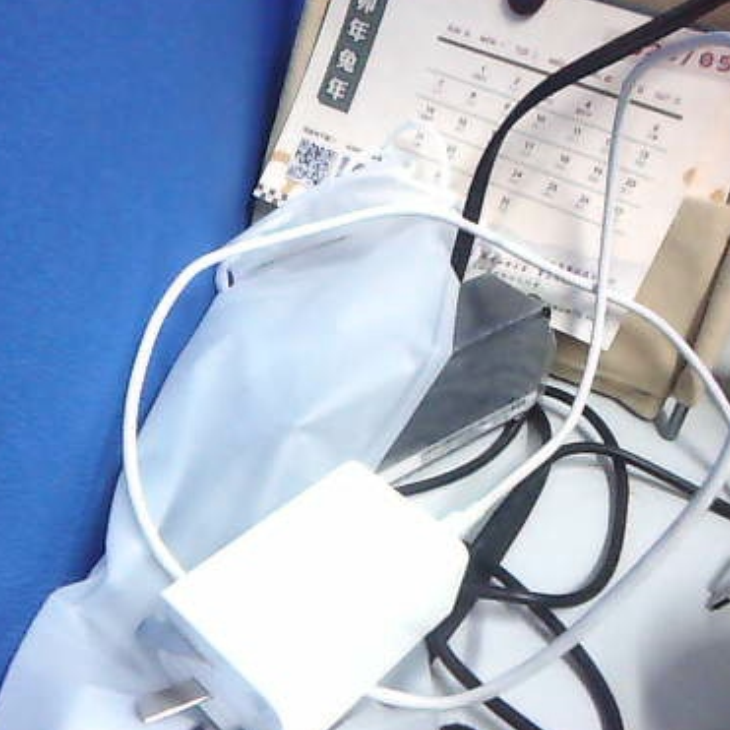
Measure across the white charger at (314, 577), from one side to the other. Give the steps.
True size: about 4.8 cm
Opposite edges: (268, 518), (389, 671)
Size in the image = sqrt((389 - 268)^2 + (671 - 518)^2) = 195 px
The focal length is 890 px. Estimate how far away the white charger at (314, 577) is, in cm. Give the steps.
Depth = focal length * true size / size in the image = 890 * 4.8 / 195 = 21.9 cm
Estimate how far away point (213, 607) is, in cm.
20.7
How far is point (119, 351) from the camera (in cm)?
26.5
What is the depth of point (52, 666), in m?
0.218
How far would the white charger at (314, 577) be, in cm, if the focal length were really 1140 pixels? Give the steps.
Depth = focal length * true size / size in the image = 1140 * 4.8 / 195 = 28.1 cm
